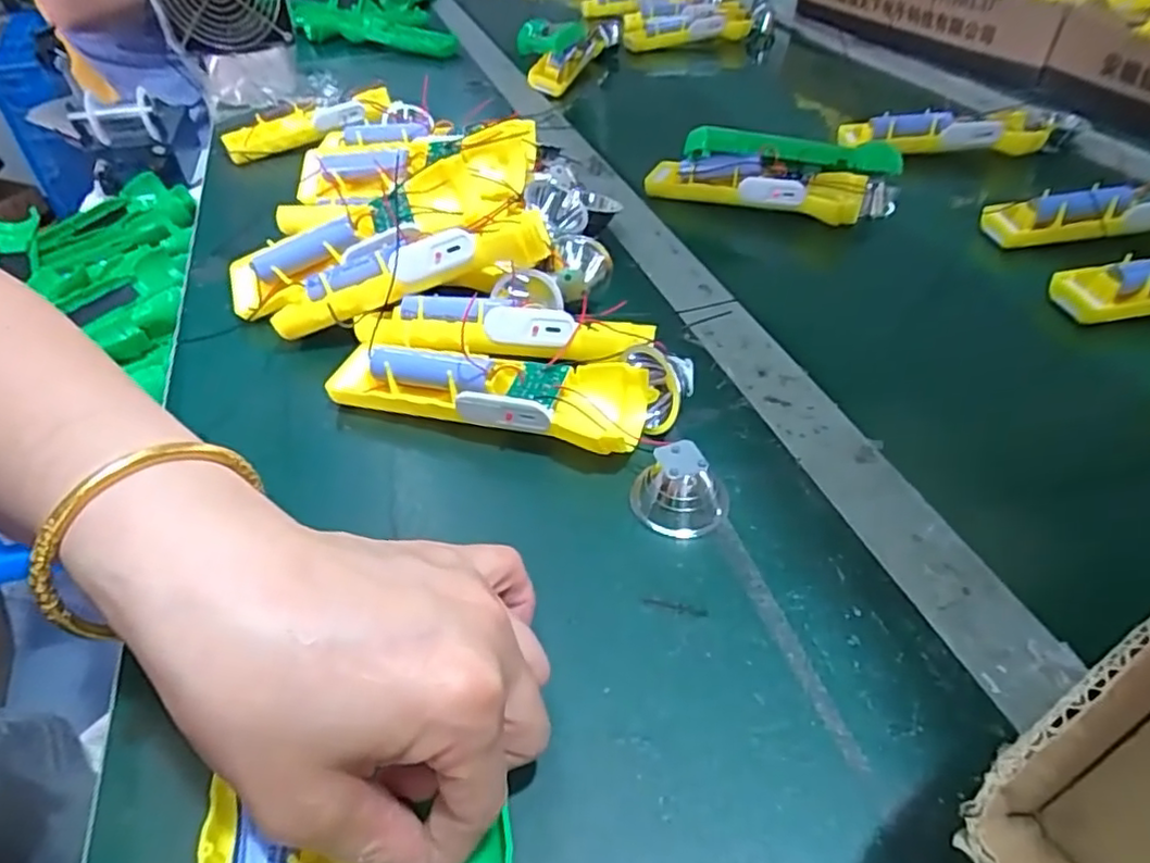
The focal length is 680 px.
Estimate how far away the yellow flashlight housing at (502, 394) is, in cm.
34.9
